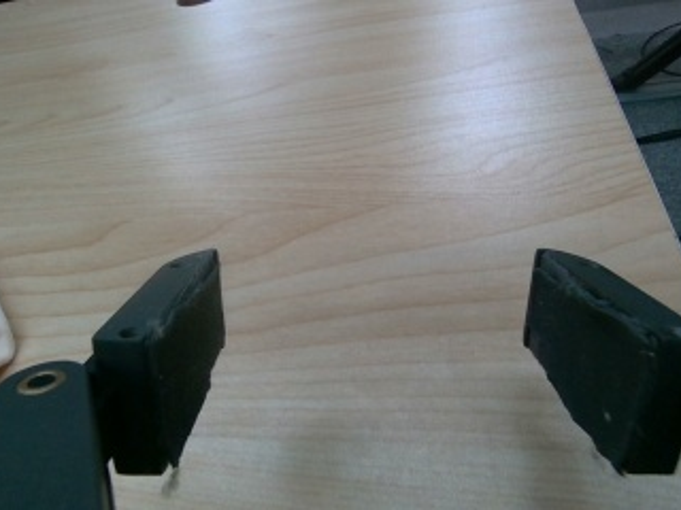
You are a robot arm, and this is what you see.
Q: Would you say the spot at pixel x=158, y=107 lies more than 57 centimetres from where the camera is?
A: no
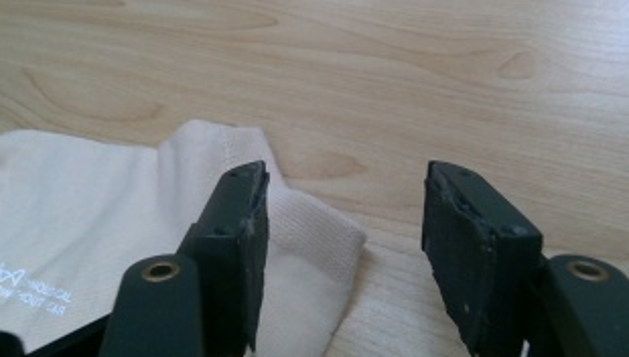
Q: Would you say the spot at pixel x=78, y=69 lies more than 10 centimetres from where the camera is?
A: yes
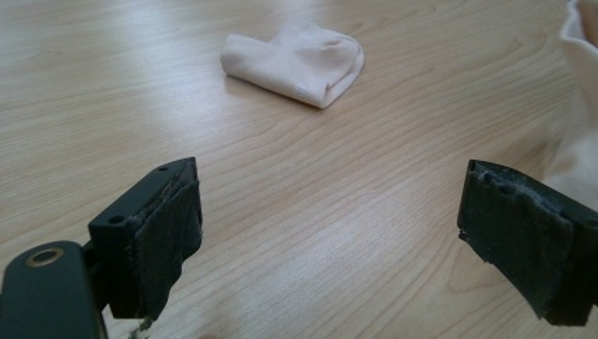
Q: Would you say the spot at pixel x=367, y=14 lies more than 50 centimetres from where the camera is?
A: no
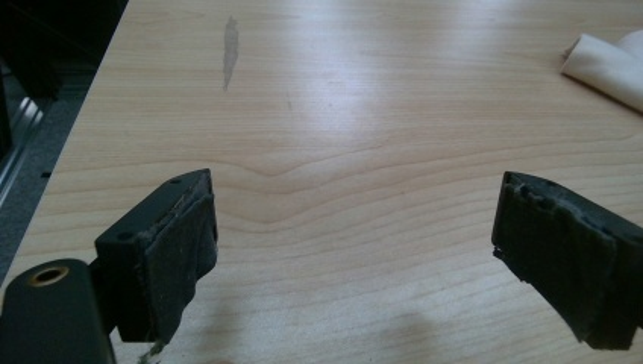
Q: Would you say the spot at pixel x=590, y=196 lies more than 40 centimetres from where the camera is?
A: no
